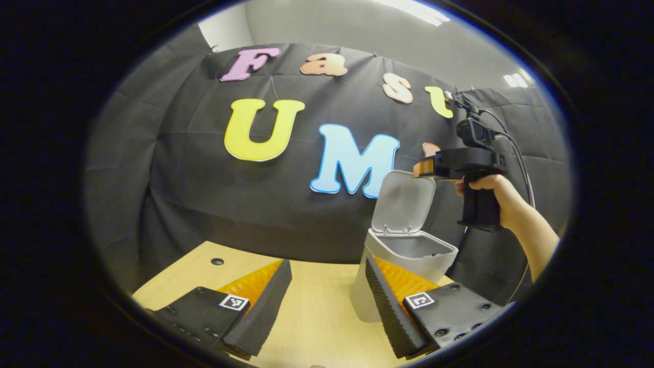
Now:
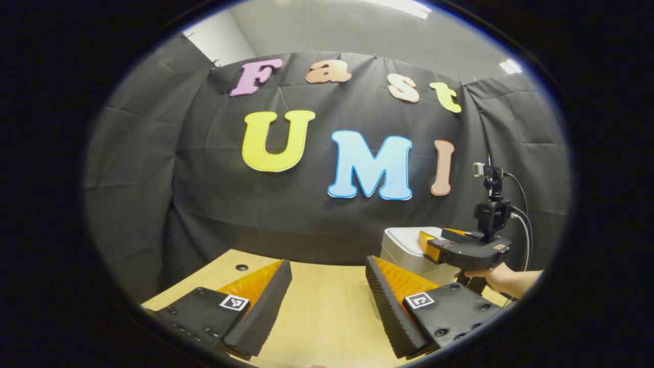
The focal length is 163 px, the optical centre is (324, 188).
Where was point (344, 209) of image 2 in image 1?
[326, 205]
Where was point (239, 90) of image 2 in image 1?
[231, 76]
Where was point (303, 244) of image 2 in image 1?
[281, 239]
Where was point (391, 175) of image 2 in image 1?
[376, 173]
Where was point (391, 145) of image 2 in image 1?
[378, 144]
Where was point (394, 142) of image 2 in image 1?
[382, 141]
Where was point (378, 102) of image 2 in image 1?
[371, 100]
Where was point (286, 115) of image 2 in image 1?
[274, 104]
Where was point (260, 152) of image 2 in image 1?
[244, 140]
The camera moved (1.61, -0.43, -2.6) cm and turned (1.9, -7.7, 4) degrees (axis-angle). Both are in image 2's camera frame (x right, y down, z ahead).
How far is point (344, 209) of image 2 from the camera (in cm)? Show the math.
In image 1: (326, 205)
Lens distortion: small
With the camera's turn undone = (326, 205) rotated by (-1.9, 7.7, -4) degrees = (350, 210)
Shift in x = 350 - 344 = 6 px, too small to triangulate
Estimated depth ~ 71.1 cm
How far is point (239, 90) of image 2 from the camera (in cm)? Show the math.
In image 1: (231, 76)
Lens distortion: too large to triangulate
Estimated depth ~ 70.9 cm
